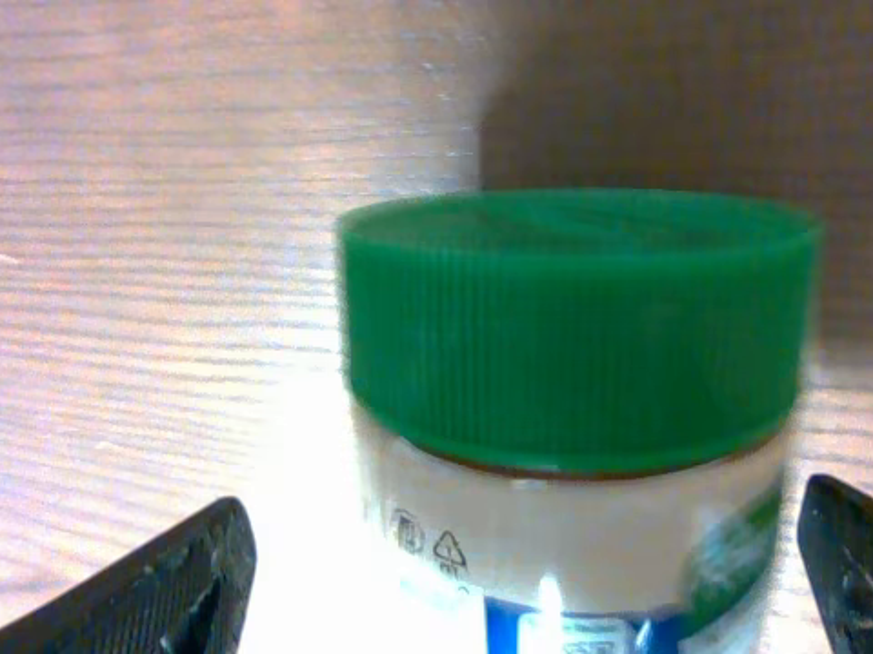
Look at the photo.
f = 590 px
up or down in the cam view to aim at the jar
I'd say up.
